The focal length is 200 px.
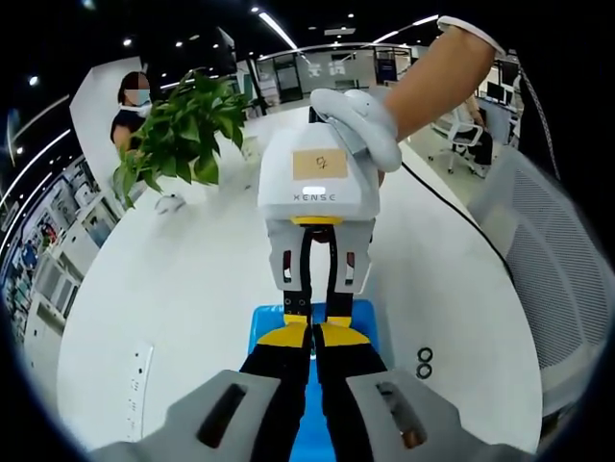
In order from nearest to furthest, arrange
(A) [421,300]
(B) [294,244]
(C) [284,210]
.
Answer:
1. (C) [284,210]
2. (B) [294,244]
3. (A) [421,300]

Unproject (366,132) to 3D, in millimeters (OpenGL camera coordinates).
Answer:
(27, 49, -90)

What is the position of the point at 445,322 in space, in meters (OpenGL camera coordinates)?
(0.163, -0.111, -0.192)

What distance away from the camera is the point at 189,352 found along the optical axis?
0.692ft

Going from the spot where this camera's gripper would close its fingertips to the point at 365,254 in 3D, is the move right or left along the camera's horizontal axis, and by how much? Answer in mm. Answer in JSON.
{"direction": "right", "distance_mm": 39}

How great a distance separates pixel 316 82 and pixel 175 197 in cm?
573.5

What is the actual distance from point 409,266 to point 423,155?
230.5cm

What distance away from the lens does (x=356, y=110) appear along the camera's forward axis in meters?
0.09

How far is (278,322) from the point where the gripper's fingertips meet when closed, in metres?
0.10

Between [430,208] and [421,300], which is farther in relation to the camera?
[430,208]

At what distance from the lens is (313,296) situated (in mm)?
258

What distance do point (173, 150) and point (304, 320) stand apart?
0.41m

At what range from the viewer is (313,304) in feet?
0.65

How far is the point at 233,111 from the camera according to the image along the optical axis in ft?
1.21

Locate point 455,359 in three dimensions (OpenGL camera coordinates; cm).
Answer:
(16.4, -14.6, -15.5)

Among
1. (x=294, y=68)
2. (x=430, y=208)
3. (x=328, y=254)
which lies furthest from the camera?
(x=294, y=68)

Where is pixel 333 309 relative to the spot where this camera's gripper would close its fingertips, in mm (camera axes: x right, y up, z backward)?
(14, -6, -45)

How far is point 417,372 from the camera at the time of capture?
6.32 inches

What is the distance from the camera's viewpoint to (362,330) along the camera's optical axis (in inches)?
6.78

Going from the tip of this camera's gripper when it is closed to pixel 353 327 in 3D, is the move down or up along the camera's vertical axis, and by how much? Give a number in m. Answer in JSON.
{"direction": "down", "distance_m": 0.032}

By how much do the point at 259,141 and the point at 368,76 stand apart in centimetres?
555.0

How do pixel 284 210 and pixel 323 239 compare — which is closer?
pixel 284 210

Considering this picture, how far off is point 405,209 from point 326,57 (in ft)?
19.44

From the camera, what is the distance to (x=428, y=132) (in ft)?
8.36

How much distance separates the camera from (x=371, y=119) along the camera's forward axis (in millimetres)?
86

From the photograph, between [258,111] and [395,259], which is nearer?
[395,259]

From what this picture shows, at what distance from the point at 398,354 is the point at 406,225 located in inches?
8.36
